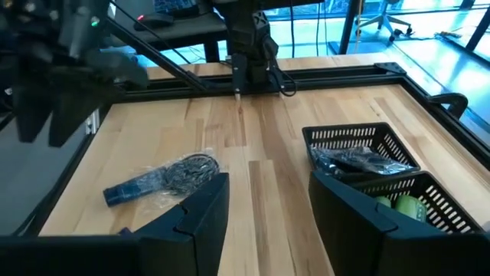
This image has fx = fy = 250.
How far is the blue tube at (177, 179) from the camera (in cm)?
38.3
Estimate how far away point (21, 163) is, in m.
0.46
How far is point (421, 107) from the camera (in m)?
0.56
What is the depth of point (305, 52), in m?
2.75
